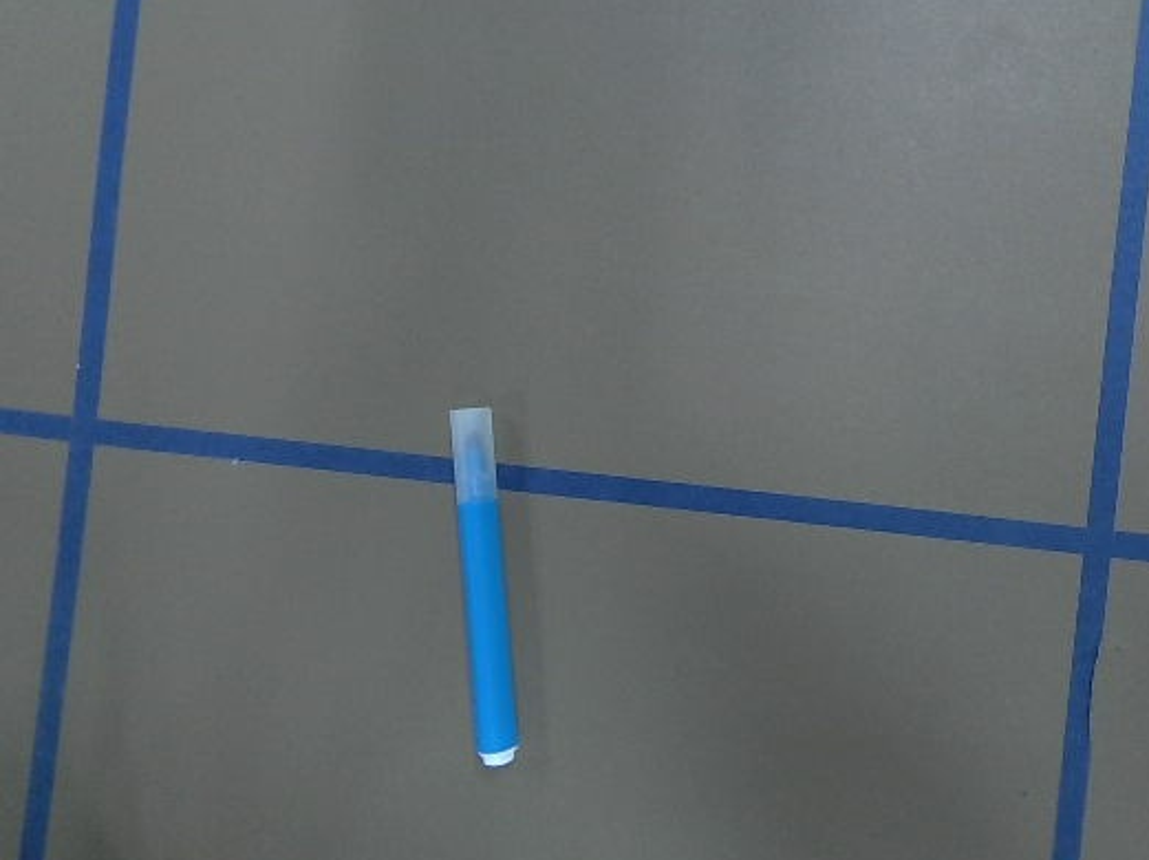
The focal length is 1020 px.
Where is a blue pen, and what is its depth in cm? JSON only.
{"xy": [473, 439], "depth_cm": 38.1}
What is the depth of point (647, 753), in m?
0.386
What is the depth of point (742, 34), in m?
0.391
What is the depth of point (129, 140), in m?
0.403
